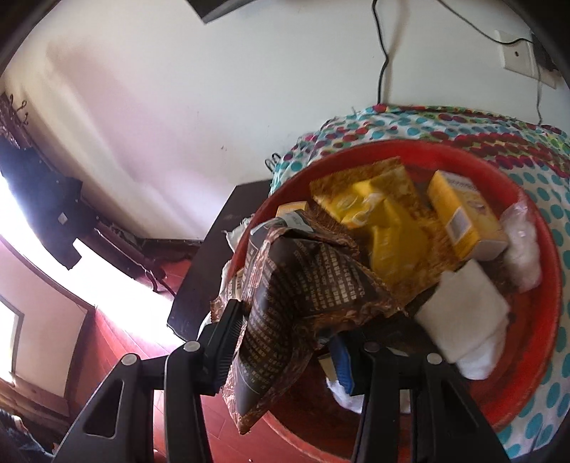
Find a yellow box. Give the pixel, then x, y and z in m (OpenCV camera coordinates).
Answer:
(463,217), at (0.144, -0.022, 0.127)

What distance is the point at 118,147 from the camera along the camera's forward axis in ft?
2.344

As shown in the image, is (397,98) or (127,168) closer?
(397,98)

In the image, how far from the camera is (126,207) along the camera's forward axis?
1.271 meters

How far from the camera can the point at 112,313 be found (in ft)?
4.952

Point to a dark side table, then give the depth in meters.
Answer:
[214, 256], 0.533 meters

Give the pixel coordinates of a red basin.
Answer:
(548, 285)

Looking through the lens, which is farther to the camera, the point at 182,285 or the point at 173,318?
the point at 182,285

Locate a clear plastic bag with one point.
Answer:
(522, 245)

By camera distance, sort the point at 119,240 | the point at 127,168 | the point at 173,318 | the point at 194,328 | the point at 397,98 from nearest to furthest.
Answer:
the point at 397,98
the point at 194,328
the point at 173,318
the point at 127,168
the point at 119,240

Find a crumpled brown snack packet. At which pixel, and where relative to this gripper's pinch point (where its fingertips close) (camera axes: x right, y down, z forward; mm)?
(303, 285), offset (9, -19, -42)

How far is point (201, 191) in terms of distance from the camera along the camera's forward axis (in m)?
0.819

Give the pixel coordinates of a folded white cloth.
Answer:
[466, 313]

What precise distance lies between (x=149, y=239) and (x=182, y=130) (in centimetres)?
145.6

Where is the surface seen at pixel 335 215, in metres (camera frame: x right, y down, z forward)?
(0.045, -0.025, 0.178)

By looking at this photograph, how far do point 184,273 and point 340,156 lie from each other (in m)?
1.242

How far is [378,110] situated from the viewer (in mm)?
336

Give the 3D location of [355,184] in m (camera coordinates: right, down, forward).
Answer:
(0.067, -0.056, 0.185)

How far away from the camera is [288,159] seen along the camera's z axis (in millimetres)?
461

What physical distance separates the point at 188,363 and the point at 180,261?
1.428 meters

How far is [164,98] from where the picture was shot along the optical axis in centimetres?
46.0

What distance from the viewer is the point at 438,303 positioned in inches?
4.26

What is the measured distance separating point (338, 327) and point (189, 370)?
0.197 ft
